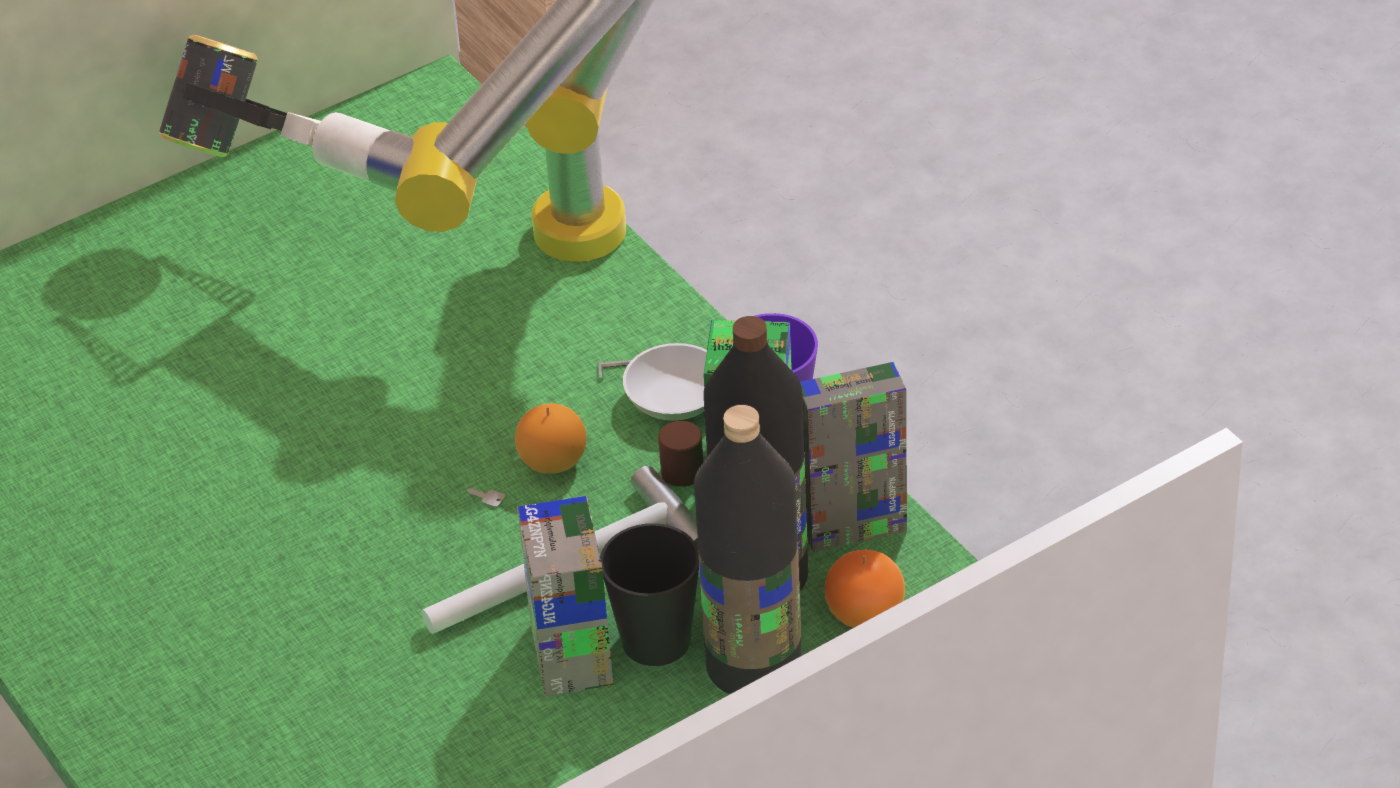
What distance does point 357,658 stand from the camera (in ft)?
10.418

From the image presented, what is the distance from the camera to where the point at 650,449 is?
335.8cm

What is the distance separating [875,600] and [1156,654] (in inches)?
13.60

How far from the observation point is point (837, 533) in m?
3.238

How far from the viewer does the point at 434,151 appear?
3343 mm

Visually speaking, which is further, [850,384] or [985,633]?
[850,384]

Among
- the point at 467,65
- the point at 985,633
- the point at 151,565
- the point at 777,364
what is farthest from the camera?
the point at 467,65

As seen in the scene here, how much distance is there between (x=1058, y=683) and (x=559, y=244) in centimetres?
94.8

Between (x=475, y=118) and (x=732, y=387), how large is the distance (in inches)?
18.30

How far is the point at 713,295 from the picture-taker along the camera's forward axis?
469.3 cm

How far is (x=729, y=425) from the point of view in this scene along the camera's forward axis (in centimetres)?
292.9

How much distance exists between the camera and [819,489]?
319.2cm

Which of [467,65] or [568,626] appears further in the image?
[467,65]

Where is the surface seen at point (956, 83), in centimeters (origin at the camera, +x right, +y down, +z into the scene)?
(37.2, -45.1, 500.4)

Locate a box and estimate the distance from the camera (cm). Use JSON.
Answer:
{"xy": [855, 456], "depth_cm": 317.5}

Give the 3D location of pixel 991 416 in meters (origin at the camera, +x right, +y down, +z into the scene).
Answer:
(0.380, 0.029, 4.496)

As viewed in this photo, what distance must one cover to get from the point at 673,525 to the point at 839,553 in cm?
15.9

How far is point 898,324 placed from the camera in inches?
182.41
